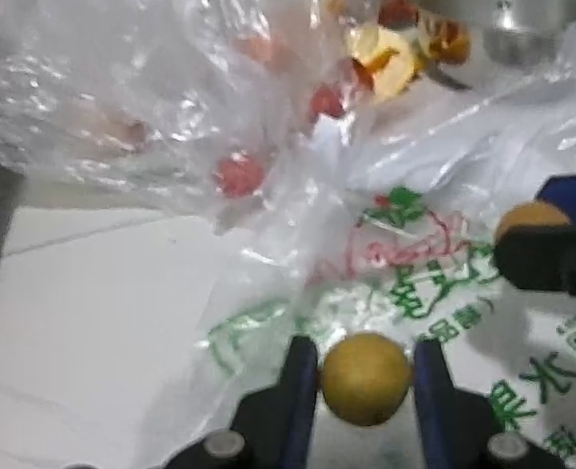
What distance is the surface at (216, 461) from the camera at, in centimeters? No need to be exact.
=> 8cm
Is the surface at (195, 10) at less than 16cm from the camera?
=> No
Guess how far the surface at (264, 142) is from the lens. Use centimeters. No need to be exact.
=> 28cm
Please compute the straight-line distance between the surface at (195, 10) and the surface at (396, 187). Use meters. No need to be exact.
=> 0.16m
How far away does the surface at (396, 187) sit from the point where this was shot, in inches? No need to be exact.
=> 8in
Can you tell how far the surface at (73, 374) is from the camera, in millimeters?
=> 226mm
